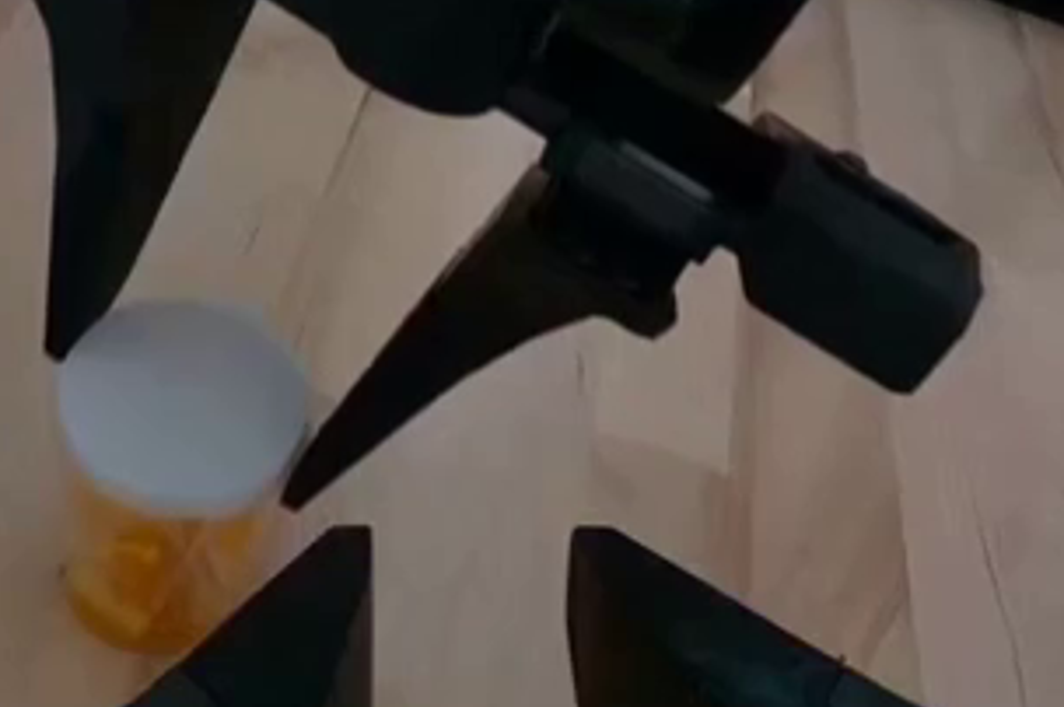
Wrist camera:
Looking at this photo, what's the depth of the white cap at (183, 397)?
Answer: about 20.1 centimeters
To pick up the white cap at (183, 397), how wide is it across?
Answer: about 4.3 centimeters
